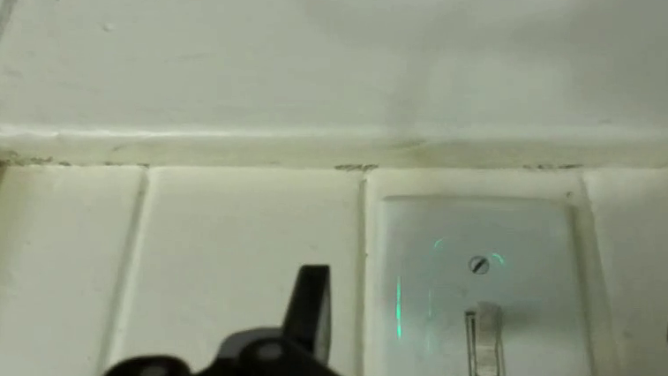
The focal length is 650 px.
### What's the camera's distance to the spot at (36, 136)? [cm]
About 24.6 centimetres

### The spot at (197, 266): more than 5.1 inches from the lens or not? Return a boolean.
True

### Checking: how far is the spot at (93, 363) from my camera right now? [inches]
About 8.4 inches

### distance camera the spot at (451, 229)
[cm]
About 23.1 centimetres

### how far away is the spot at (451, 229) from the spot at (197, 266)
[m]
About 0.091 metres

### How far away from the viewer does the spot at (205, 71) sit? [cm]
About 25.7 centimetres

